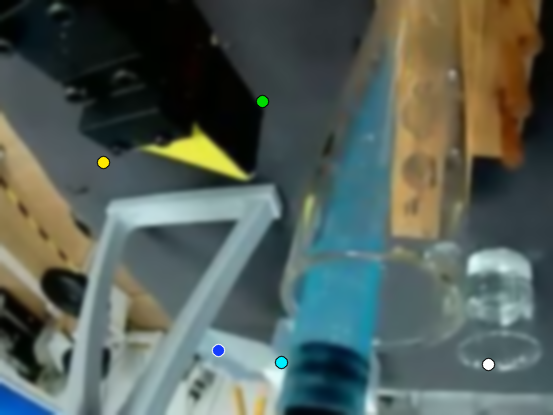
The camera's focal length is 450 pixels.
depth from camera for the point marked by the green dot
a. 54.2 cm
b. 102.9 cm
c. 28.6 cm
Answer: c. 28.6 cm
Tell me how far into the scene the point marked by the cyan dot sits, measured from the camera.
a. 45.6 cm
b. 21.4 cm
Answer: a. 45.6 cm
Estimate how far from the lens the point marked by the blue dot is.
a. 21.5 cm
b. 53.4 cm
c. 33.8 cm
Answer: b. 53.4 cm
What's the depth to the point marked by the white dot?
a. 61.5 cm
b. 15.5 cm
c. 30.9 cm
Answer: c. 30.9 cm
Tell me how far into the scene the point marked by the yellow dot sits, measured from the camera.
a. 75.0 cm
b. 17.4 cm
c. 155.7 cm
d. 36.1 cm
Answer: d. 36.1 cm
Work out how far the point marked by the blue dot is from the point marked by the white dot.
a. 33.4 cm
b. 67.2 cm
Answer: a. 33.4 cm
